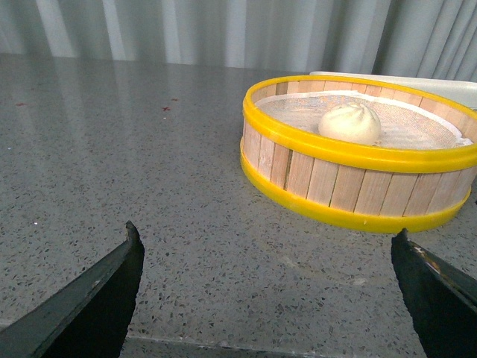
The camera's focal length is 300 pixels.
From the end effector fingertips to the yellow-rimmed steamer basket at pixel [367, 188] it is 135 mm.
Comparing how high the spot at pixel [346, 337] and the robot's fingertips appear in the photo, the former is lower.
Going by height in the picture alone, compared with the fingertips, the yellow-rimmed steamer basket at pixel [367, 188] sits higher.
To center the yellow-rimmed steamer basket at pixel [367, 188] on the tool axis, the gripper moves 82 mm to the right and 38 mm down.
